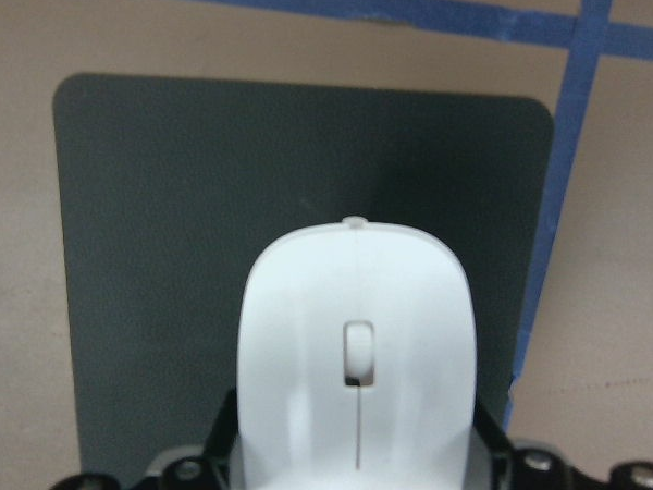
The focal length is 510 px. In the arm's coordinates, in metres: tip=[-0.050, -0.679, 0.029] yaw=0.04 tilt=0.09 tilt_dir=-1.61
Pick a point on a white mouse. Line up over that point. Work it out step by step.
White mouse: pixel (357, 337)
Going straight down, the gripper lands at: (347, 410)
Error right in the image ≈ 0.001 m
Error up in the image ≈ 0.040 m
Image right, in the arm's axes = (cos(yaw), sin(yaw)) = (cos(0.04), sin(0.04)) = (0.999, 0.040)
Image up, in the arm's axes = (-sin(yaw), cos(yaw)) = (-0.040, 0.999)
Move = error right × image right + error up × image up = 0.001 × (0.999, 0.040) + 0.040 × (-0.040, 0.999) = (-0.001, 0.040) m
New position = tip + move = (-0.050, -0.679) + (-0.001, 0.040) = (-0.051, -0.639) m
Length of the move = √((-0.001)² + 0.040²) = 0.040 m
Lined up before the move (within 0.02 m)? 0.040 ≥ 0.02, so no
